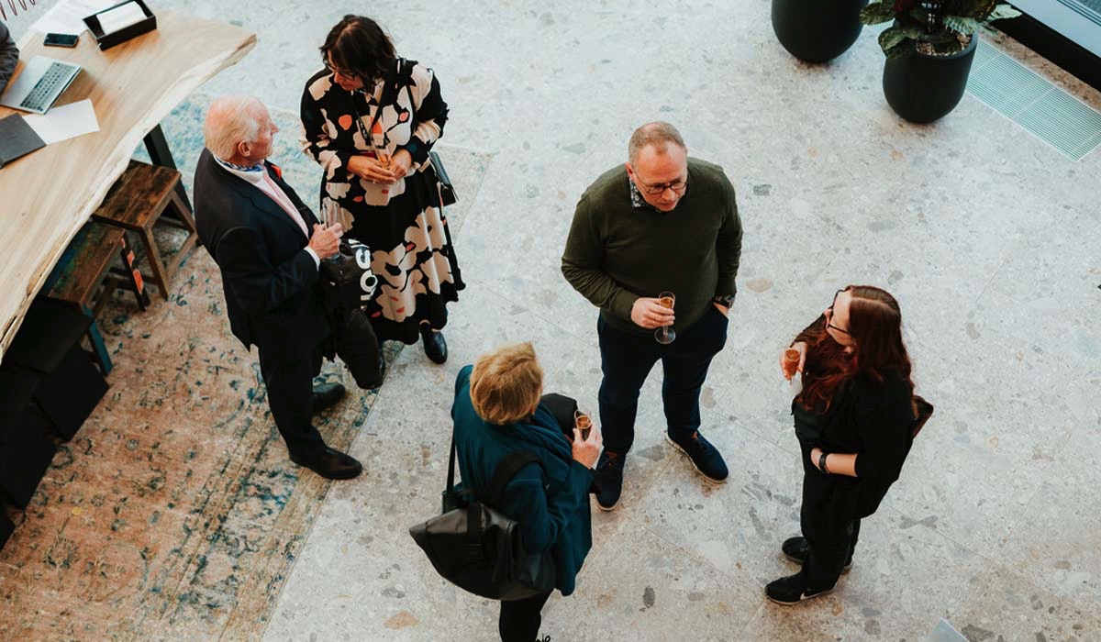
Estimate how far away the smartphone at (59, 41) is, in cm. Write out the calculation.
Edge pixels: (44, 39), (79, 41)
Physical span across the view ≈ 16.2 cm
Span in the image = √((79 − 44)² + (41 − 39)²) = 35 px
Focal length ≈ 1010 px
Depth = focal length × physical span / span in the image = 1010 × 16.2 / 35 = 467.5 cm
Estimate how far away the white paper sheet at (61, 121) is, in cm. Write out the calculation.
Edge pixels: (33, 131), (96, 114)
Physical span across the view ≈ 27.2 cm
Span in the image = √((96 − 33)² + (131 − 114)²) = 65 px
Depth = focal length × physical span / span in the image = 1010 × 27.2 / 65 = 422.6 cm
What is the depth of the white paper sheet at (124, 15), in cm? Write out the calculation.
Edge pixels: (101, 28), (144, 11)
Physical span across the view ≈ 21.6 cm
Span in the image = √((144 − 101)² + (28 − 11)²) = 46 px
Depth = focal length × physical span / span in the image = 1010 × 21.6 / 46 = 474.3 cm
